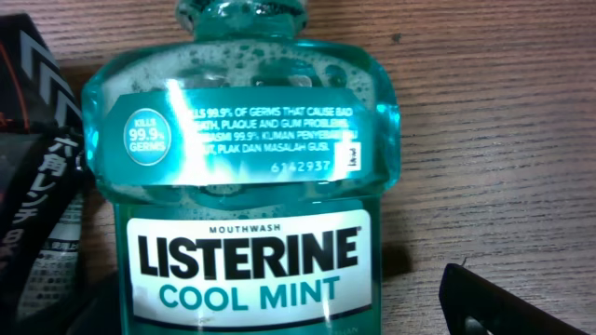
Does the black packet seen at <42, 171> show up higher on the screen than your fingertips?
yes
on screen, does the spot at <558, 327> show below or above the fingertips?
below
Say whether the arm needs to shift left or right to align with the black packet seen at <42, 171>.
left
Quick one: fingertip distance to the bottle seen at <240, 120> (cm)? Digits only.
5.7
